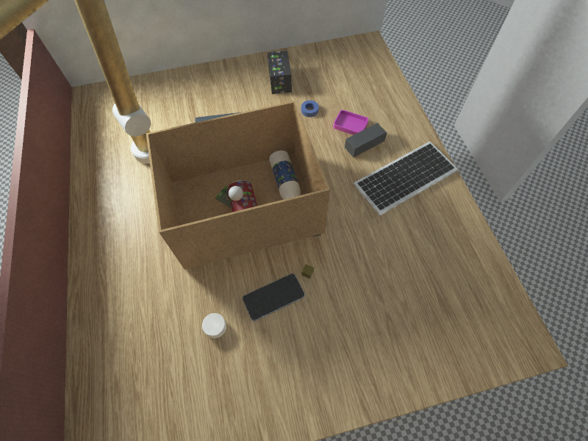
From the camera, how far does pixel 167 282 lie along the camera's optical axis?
105.8 cm

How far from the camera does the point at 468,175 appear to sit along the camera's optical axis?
235.2 centimetres

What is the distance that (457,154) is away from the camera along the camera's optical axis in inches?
95.54

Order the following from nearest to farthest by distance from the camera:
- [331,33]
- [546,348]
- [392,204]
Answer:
[546,348] → [392,204] → [331,33]

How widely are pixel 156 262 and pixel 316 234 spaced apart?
449 millimetres

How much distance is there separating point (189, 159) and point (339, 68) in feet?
2.207

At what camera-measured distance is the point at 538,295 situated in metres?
1.992

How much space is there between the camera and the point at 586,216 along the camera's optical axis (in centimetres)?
220.5

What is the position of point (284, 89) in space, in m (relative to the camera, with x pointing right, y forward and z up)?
(-0.032, 1.377, 0.456)

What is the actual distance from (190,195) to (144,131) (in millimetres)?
226

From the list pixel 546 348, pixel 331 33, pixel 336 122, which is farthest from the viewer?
pixel 331 33

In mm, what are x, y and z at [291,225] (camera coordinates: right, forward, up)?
(-7, 1026, -12)

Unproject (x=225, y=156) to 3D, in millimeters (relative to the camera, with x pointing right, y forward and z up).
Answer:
(-204, 1175, 191)

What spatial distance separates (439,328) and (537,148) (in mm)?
1346

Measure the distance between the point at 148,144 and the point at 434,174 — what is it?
2.679 ft

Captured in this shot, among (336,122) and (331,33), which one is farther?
(331,33)

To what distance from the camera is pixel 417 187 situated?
1.172m

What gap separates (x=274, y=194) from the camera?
3.881 feet

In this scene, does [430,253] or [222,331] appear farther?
[430,253]

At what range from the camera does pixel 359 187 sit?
1180 mm

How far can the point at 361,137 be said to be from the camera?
1.233m

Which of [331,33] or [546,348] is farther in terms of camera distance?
[331,33]

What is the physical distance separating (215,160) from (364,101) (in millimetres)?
563
